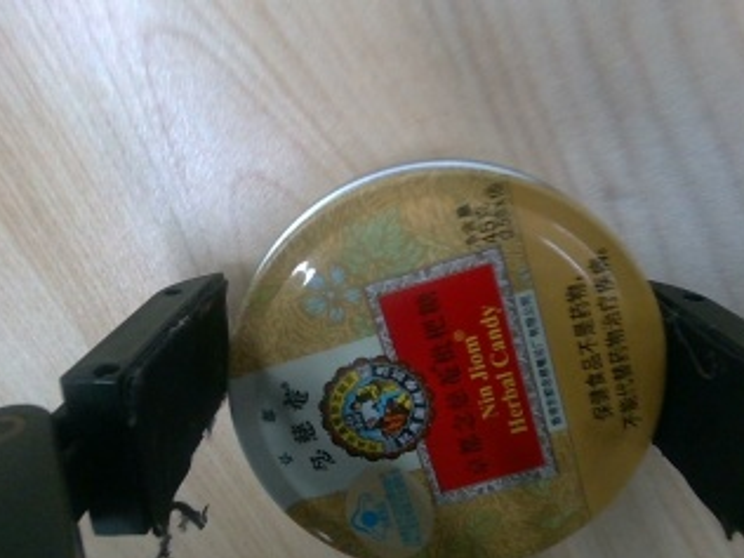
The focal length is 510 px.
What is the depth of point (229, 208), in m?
0.100
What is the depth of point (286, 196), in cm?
9.9
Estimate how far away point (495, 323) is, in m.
0.081
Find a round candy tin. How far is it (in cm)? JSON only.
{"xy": [446, 387], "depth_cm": 8.3}
